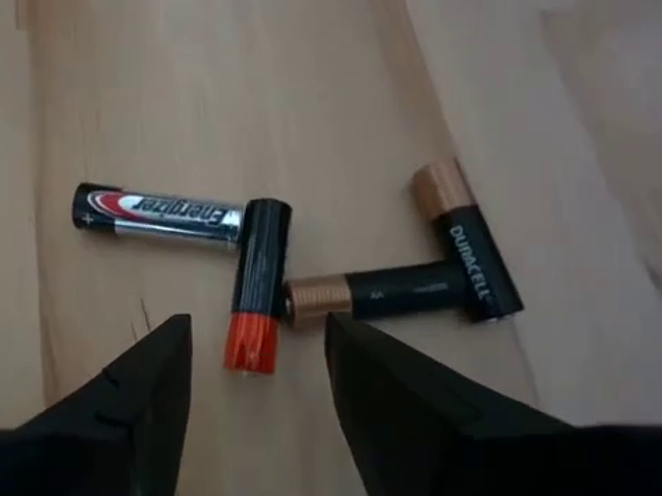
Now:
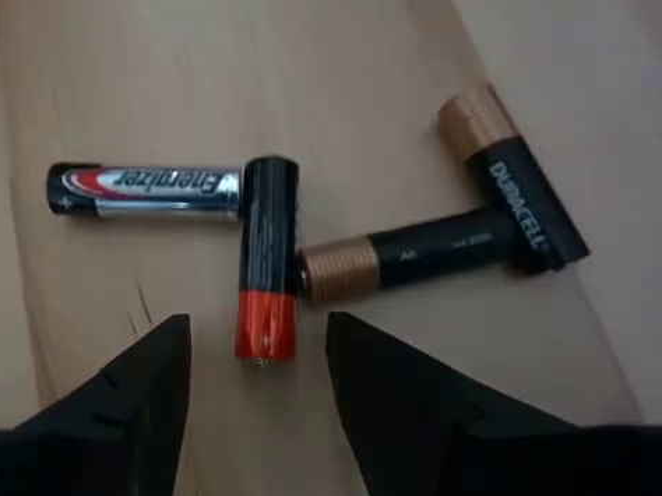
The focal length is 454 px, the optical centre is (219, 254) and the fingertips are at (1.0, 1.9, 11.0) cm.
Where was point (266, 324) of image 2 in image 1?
[253, 341]
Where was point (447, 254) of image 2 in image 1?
[410, 297]
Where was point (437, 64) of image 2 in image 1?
[415, 136]
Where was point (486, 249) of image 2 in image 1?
[442, 296]
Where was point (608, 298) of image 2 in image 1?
[537, 347]
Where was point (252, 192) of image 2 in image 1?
[250, 227]
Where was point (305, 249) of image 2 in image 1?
[291, 280]
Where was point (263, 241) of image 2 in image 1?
[256, 270]
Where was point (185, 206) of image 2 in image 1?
[192, 233]
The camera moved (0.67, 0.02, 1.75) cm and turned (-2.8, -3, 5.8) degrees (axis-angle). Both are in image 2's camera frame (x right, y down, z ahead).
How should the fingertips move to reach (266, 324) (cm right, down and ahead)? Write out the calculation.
In image 1: (253, 341)
Lens distortion: small
With the camera's turn undone = (253, 341) rotated by (2.8, 3, -5.8) degrees = (284, 314)
Disparity in x = 284 − 266 = 18 px
Pixels from centre = 284 − 219 = 65 px
Depth = (focal length × move right − pixels from centre × move ahead) / disparity = (454 × 0.67 − 65 × 1.75) / 18 = (304.18 − 113.75) / 18 = 190.43 / 18 = 10.6 cm
Right of the camera = (x − centre x) × depth / focal length = (266 − 219) × 10.6 / 454 = 1.1 cm
Down from the camera = (y − centre y) × depth / focal length = (324 − 254) × 10.6 / 454 = 1.6 cm
From the fingertips = (right, down, depth) − fingertips = (1.1, 1.6, 10.6) − (1.0, 1.9, 11.0) = (0.1, -0.3, -0.4) cm
Between the fingers? yes
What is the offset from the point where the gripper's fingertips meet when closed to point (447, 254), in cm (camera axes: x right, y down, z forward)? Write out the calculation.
In image 1: (410, 297)
Lens distortion: small
With the camera's turn undone = (410, 297) rotated by (2.8, 3, -5.8) degrees = (440, 254)
Disparity in x = 440 − 447 = -7 px, too small to triangulate
Depth by eye ≈ 10.7 cm
Right of the camera = (x − centre x) × depth / focal length = (447 − 219) × 10.7 / 454 = 5.4 cm
Down from the camera = (y − centre y) × depth / focal length = (254 − 254) × 10.7 / 454 = 0.0 cm
From the fingertips = (right, down, depth) − fingertips = (5.4, 0.0, 10.7) − (1.0, 1.9, 11.0) = (4.4, -1.9, -0.3) cm
Between the fingers? no
